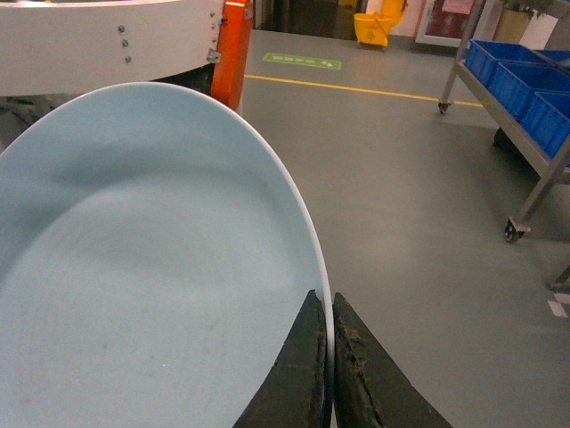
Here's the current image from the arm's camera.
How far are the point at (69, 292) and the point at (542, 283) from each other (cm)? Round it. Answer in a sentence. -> As the crow flies, the point at (69, 292) to the point at (542, 283) is 177 centimeters.
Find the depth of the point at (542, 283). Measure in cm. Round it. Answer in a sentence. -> The point at (542, 283) is at a depth of 147 centimeters.
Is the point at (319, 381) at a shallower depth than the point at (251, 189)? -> yes
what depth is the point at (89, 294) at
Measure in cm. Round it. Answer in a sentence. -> The depth at the point at (89, 294) is 14 centimeters.
